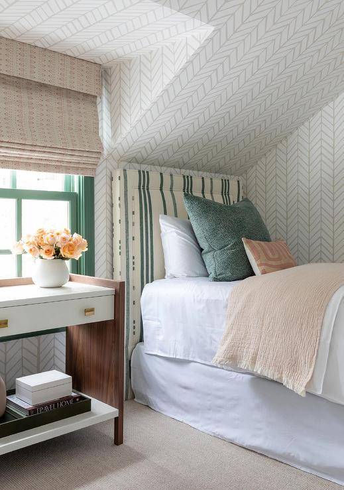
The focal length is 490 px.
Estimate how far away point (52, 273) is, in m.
2.289
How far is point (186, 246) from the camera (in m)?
2.834
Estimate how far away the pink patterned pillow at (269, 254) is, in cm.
261.1
